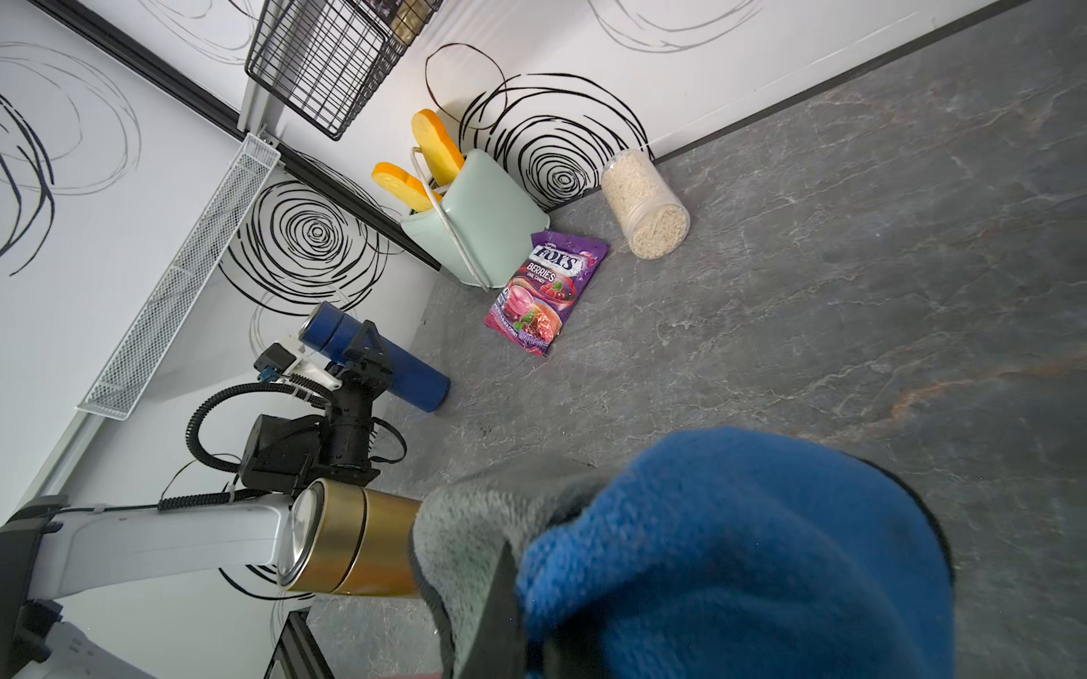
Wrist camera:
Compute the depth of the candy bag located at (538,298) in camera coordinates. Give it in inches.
About 20 inches.
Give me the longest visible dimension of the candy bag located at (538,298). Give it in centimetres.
About 16 centimetres.
